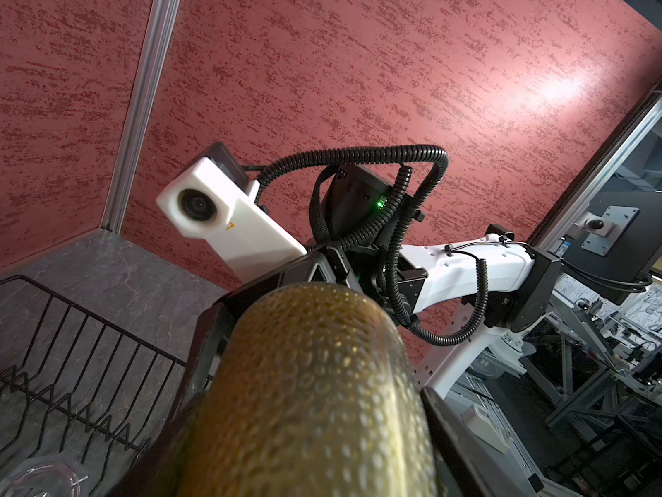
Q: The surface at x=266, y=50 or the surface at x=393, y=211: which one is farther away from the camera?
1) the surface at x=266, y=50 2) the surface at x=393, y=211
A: 1
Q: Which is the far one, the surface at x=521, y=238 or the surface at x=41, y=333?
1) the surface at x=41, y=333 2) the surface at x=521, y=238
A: 2
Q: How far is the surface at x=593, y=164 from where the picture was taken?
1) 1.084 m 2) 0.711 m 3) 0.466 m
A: 2
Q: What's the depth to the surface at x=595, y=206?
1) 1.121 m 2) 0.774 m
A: 2
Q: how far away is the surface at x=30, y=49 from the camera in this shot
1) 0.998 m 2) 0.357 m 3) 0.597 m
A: 2
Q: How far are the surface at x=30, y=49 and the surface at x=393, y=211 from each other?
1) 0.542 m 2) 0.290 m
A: 1
